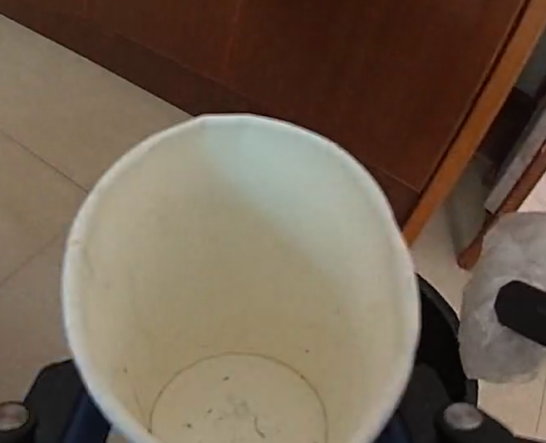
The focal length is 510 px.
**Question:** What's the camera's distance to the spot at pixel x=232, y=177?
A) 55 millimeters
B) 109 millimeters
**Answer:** B)

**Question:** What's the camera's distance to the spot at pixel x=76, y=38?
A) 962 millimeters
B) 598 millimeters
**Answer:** A)

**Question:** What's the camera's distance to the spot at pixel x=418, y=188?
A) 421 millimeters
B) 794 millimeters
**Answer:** B)

